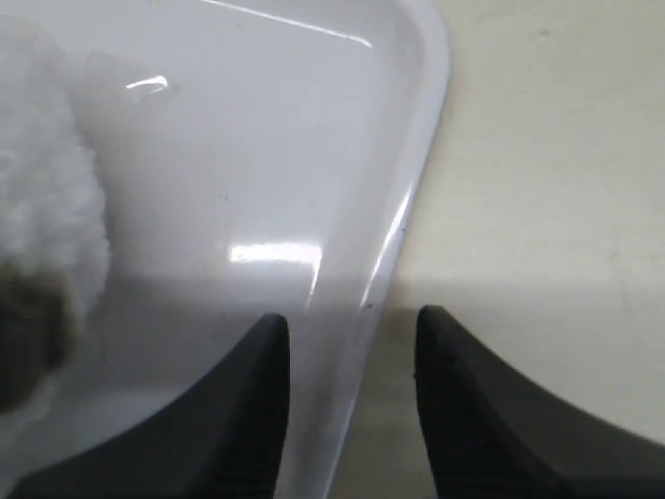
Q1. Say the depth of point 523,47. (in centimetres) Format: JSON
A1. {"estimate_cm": 14.3}

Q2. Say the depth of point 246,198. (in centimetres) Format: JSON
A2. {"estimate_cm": 14.8}

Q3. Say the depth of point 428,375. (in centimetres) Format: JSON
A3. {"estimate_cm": 10.6}

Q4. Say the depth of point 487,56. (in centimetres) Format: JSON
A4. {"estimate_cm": 14.4}

